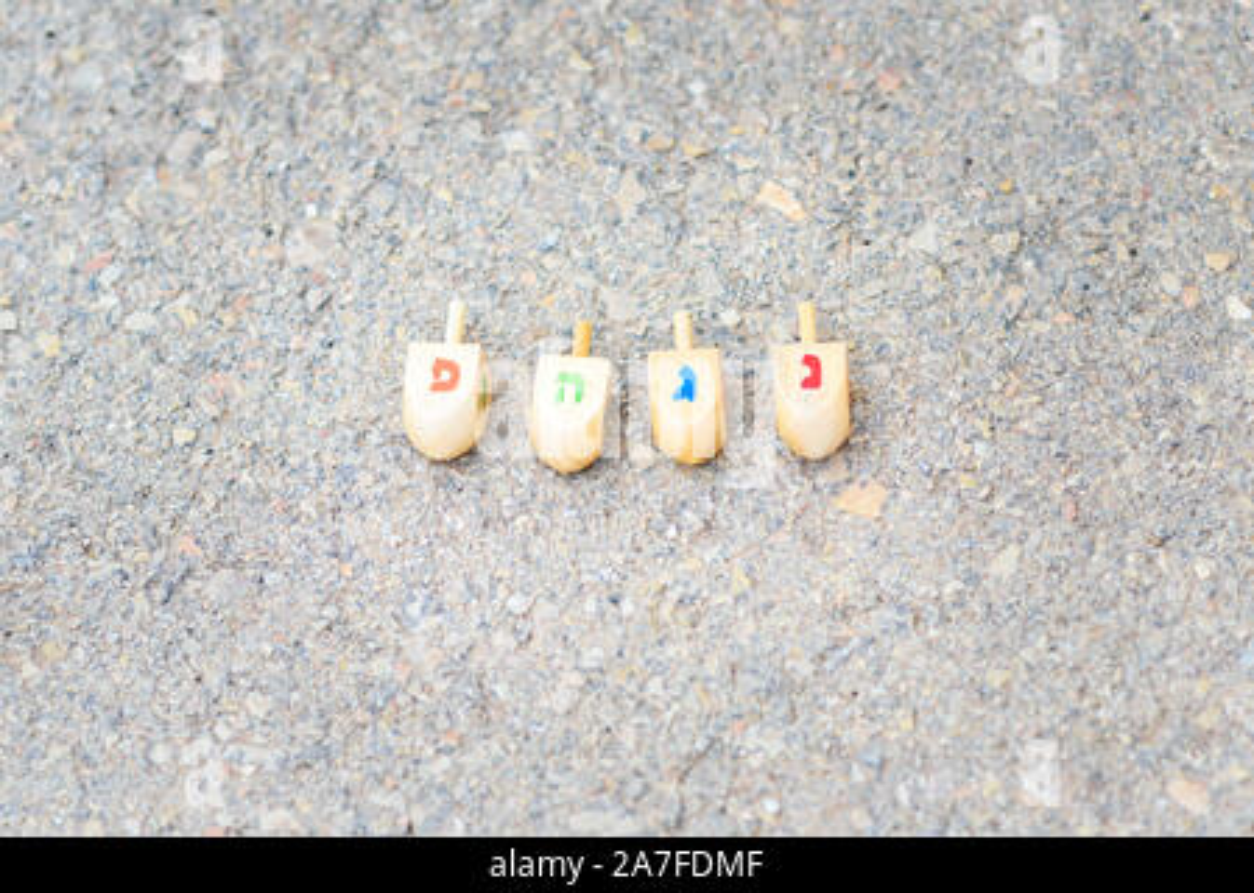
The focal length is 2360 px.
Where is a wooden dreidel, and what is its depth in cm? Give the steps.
Position in the image: (445, 392)
Opposite edges: (439, 459), (453, 302)
Apparent size = √((453 − 439)² + (459 − 302)²) = 158 px
Real size ≈ 3.8 cm
Distance = focal length × real size / apparent size = 2360 × 3.8 / 158 = 56.8 cm
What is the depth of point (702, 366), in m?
0.570
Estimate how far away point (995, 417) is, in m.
0.582
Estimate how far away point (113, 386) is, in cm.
59.6
